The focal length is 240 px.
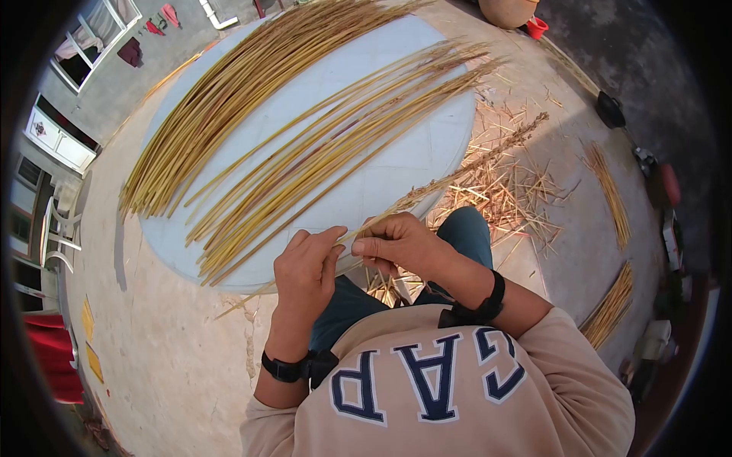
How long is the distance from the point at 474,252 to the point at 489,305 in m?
0.266

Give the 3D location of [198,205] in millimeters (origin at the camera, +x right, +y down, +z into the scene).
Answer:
(-303, -37, 339)

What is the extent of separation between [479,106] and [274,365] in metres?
1.585

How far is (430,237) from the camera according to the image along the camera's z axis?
244 millimetres

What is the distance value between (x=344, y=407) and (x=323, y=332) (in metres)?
0.270

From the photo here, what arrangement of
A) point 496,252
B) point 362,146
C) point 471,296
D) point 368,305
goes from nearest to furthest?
point 471,296, point 362,146, point 368,305, point 496,252

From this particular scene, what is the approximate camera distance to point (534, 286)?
908mm

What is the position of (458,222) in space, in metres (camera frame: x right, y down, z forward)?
(0.229, -0.009, 0.560)

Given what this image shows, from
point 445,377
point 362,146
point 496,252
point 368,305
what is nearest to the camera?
point 445,377

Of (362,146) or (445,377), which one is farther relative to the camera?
(362,146)

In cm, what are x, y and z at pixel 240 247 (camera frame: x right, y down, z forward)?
(-19.2, 3.3, 31.6)

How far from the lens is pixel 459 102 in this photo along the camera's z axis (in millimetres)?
363

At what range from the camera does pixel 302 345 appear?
0.252m

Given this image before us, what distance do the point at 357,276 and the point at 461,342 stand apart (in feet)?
2.499

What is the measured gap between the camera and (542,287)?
904mm

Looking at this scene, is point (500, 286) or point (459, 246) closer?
point (500, 286)

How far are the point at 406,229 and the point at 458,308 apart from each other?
149mm

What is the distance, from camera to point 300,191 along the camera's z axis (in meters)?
0.331

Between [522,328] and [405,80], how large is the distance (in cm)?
45.6

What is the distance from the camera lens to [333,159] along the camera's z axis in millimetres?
337

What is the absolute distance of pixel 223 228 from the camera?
12.62 inches

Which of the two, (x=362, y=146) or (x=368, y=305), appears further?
(x=368, y=305)

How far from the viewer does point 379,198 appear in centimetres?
33.1
